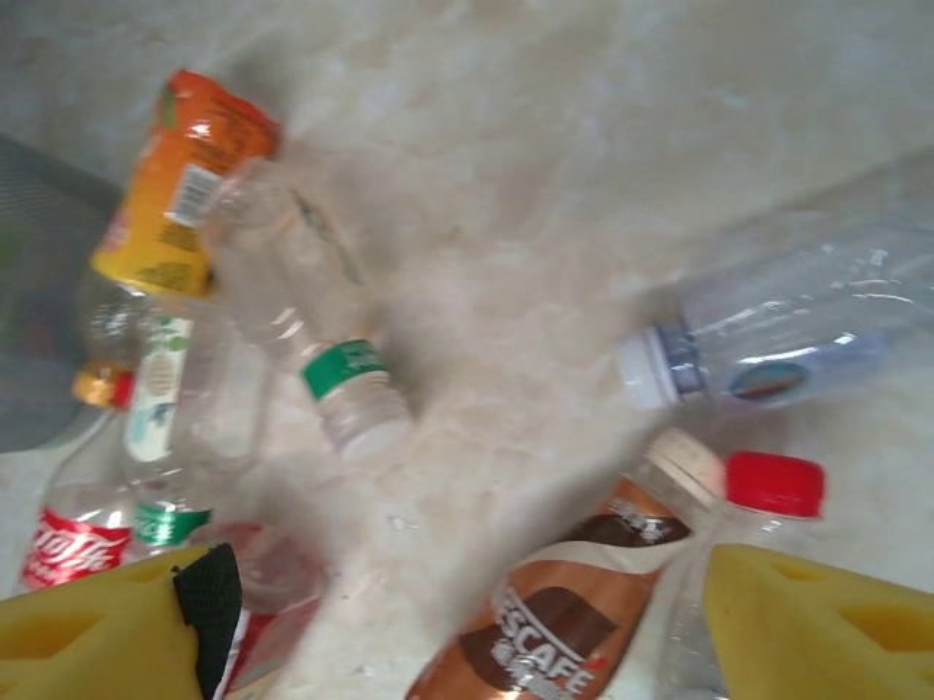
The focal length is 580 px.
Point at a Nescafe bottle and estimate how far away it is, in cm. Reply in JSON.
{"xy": [569, 614], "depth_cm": 20.9}
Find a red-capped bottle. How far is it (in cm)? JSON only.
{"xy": [774, 486], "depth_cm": 19.5}
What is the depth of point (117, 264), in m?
0.318
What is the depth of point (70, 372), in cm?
35.0
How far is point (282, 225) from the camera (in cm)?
30.4
